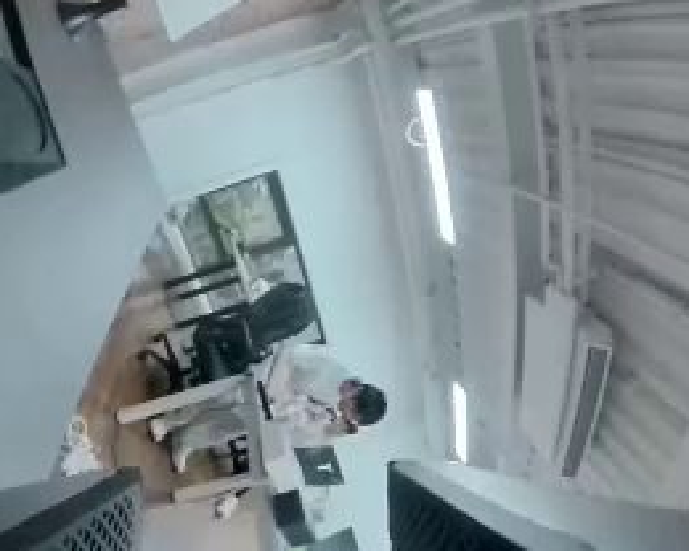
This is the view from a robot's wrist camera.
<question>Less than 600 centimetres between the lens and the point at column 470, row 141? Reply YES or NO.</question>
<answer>YES</answer>
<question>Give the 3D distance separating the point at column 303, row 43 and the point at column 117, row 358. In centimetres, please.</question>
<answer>Best guess: 341.8 centimetres.</answer>
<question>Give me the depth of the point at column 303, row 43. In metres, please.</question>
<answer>Depth: 3.665 metres.</answer>
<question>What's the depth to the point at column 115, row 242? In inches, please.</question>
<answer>It's 24.6 inches away.</answer>
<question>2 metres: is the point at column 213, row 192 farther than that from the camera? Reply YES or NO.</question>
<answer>YES</answer>
